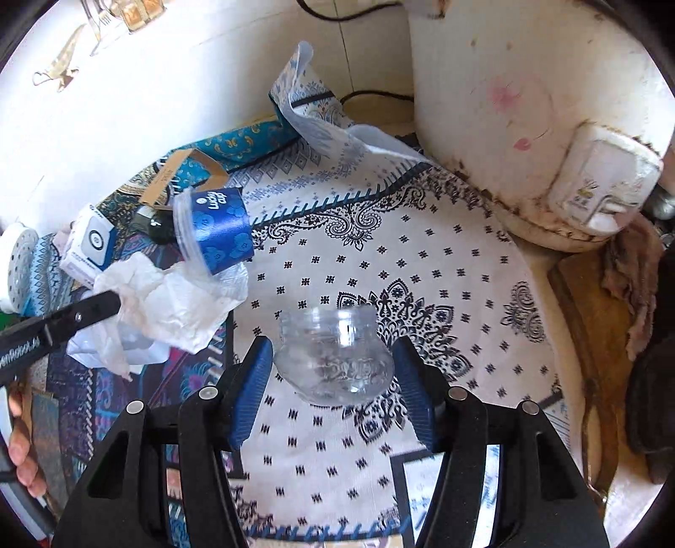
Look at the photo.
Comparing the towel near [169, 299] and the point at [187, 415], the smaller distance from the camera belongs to the point at [187, 415].
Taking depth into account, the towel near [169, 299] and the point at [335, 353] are 131 mm apart.
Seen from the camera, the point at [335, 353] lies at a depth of 130 mm.
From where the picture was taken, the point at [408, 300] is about 168 mm away.
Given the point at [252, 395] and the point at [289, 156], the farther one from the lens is the point at [289, 156].
